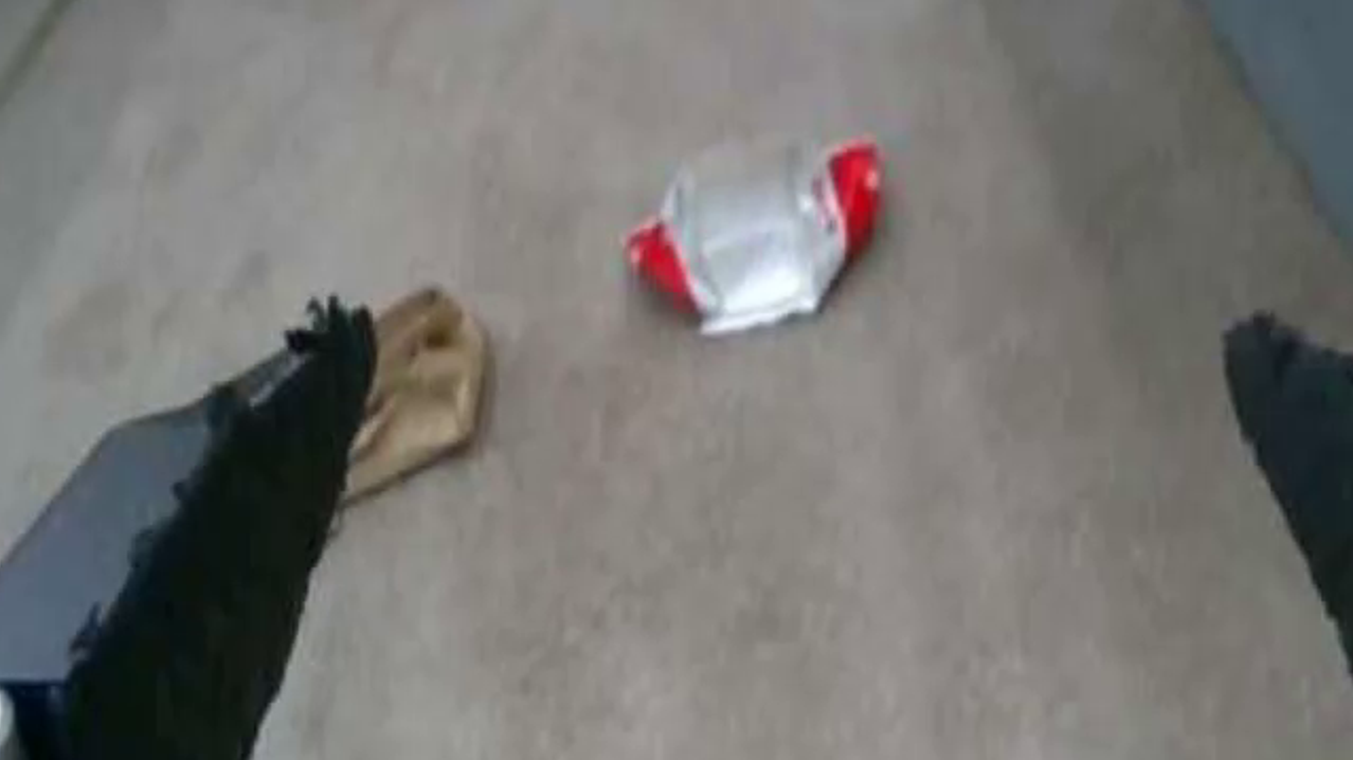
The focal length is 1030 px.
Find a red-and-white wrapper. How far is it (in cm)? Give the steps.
Position in the image: (756, 233)
Edge pixels: (627, 245), (874, 231)
Size in the image = sqrt((874 - 627)**2 + (245 - 231)**2) = 247 px
Actual size ~ 15.3 cm
Distance = focal length * actual size / size in the image = 1030 * 15.3 / 247 = 63.8 cm
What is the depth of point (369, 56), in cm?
92.7
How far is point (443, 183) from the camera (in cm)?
77.6
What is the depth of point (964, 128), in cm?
66.3
